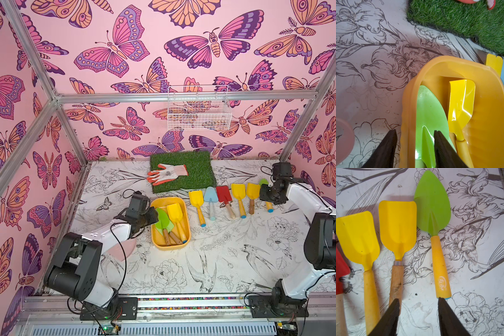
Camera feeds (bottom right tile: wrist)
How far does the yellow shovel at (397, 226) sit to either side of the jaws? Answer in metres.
0.043 left
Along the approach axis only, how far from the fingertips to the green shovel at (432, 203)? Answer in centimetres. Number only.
13.5
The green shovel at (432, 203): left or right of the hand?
right
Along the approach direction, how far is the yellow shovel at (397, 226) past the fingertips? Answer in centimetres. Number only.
11.8
